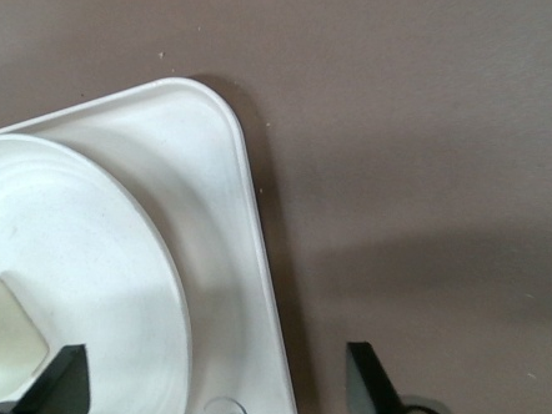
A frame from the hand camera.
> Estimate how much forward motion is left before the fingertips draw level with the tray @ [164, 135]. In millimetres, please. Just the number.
79
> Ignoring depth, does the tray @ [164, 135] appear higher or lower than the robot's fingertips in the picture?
Higher
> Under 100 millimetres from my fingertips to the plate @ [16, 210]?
No
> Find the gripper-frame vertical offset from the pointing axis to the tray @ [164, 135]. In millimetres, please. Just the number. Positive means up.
73
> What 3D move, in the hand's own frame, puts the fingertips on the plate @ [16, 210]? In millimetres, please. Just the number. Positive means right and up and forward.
(-121, 29, 117)
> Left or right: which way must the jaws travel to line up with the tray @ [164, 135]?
left
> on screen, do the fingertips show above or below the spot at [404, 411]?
Above
